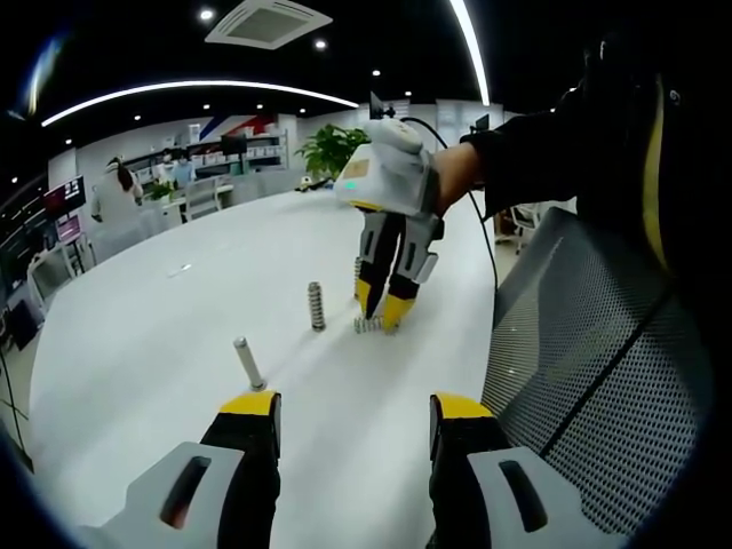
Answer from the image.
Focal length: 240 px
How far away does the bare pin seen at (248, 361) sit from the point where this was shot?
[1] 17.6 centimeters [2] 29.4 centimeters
1
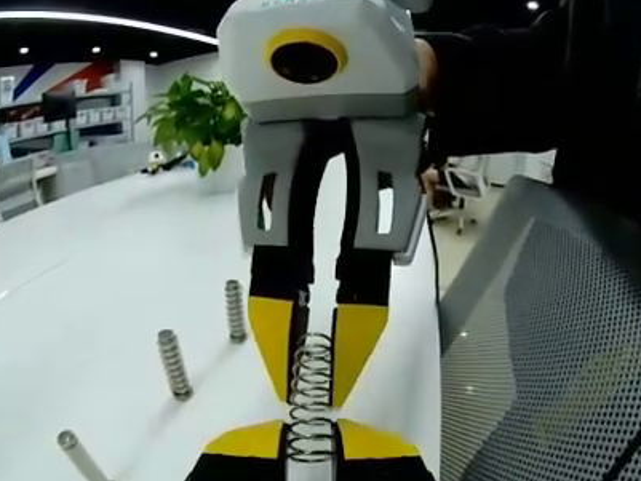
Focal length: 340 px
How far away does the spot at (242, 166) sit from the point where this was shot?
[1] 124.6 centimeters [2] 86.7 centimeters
2
